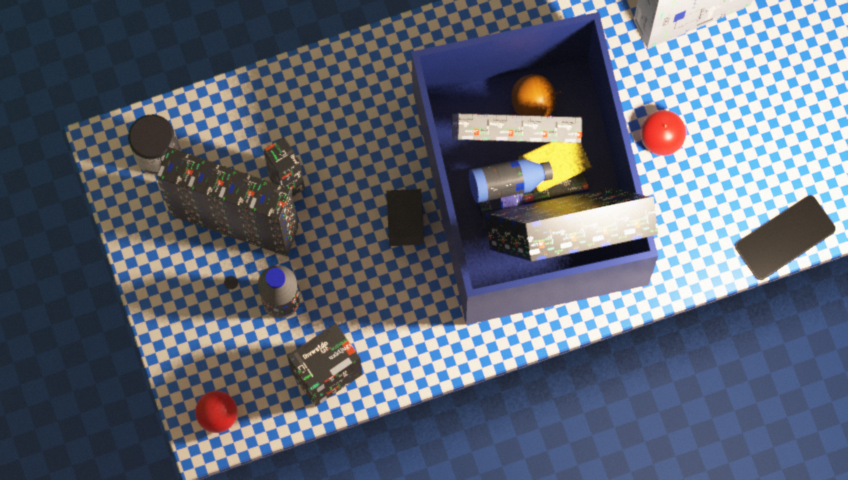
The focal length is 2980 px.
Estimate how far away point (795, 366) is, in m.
5.69
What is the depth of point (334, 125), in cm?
483.5
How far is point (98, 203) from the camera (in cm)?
480.8
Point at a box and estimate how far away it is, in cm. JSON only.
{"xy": [405, 217], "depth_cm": 473.2}
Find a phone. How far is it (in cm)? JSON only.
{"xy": [785, 237], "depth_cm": 478.3}
